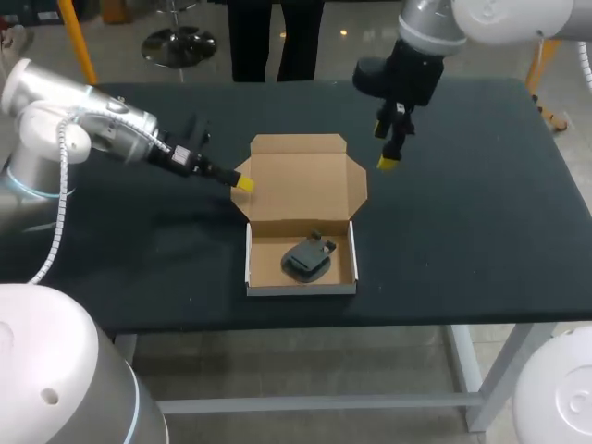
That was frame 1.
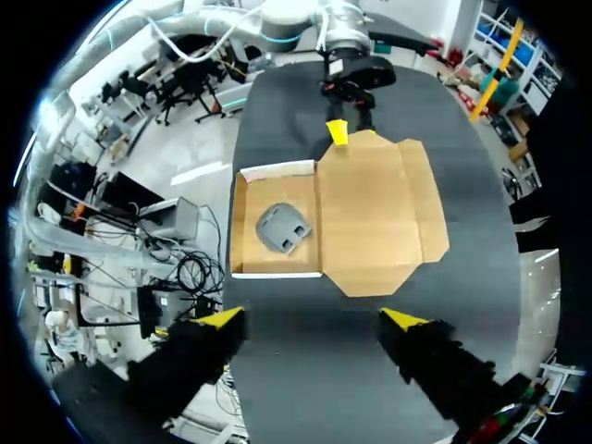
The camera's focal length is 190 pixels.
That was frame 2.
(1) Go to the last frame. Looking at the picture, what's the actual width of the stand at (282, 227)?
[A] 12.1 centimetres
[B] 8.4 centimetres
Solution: B
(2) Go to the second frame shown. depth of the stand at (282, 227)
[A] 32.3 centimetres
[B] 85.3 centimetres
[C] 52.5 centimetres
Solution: A
